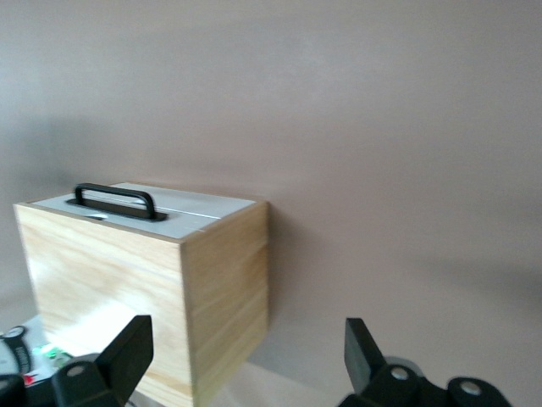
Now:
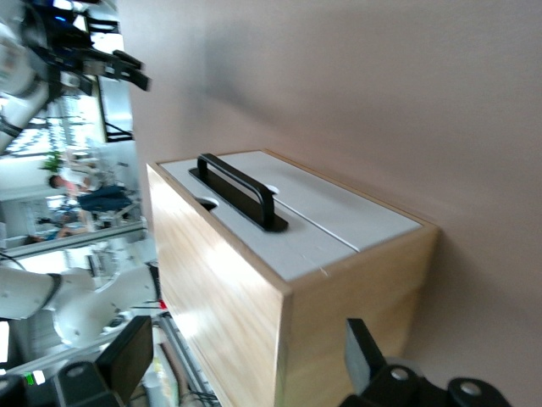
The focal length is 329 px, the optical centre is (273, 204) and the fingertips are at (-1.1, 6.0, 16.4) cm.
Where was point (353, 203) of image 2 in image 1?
[209, 199]
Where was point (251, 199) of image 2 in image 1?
[133, 208]
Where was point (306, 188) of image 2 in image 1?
[172, 197]
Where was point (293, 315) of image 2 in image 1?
[188, 260]
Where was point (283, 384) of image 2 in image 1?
[190, 318]
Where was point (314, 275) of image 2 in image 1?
[196, 233]
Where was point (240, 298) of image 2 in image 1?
[144, 269]
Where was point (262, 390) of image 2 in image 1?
[175, 332]
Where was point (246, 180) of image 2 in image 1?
[127, 191]
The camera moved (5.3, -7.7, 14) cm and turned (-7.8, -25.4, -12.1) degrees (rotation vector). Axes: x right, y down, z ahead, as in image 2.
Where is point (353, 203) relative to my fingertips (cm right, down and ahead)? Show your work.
In image 1: (209, 199)
Lens distortion: small
With the camera's turn undone = (209, 199) rotated by (7.8, 25.4, 12.1) degrees = (364, 155)
Disparity in y = 155 - 203 = -48 px
Pixels from centre = 155 - 204 = -49 px
Depth = (focal length * move down - pixels from centre * move ahead) / disparity = (329 * (-7.7) - (-49) * 14) / (-48) = (-2533.3 - (-686)) / (-48) = -1847.3 / (-48) = 38.5 cm
Right of the camera = (x - centre x) * depth / focal length = (353 - 273) * 38.5 / 329 = 9.4 cm
Down from the camera = (y - centre y) * depth / focal length = (203 - 204) * 38.5 / 329 = -0.1 cm
From the fingertips = (right, down, depth) - fingertips = (9.4, -0.1, 38.5) - (-1.1, 6.0, 16.4) = (10.5, -6.1, 22.1) cm
Would the fingertips close on that exact spot? no
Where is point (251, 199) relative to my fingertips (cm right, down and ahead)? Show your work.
In image 1: (133, 208)
Lens distortion: small
With the camera's turn undone = (133, 208) rotated by (7.8, 25.4, 12.1) degrees = (292, 151)
Disparity in y = 151 - 199 = -48 px
Pixels from centre = 151 - 204 = -53 px
Depth = (focal length * move down - pixels from centre * move ahead) / disparity = (329 * (-7.7) - (-53) * 14) / (-48) = (-2533.3 - (-742)) / (-48) = -1791.3 / (-48) = 37.3 cm
Right of the camera = (x - centre x) * depth / focal length = (251 - 273) * 37.3 / 329 = -2.5 cm
Down from the camera = (y - centre y) * depth / focal length = (199 - 204) * 37.3 / 329 = -0.6 cm
From the fingertips = (right, down, depth) - fingertips = (-2.5, -0.6, 37.3) - (-1.1, 6.0, 16.4) = (-1.4, -6.6, 20.9) cm
Would the fingertips close on that exact spot? no
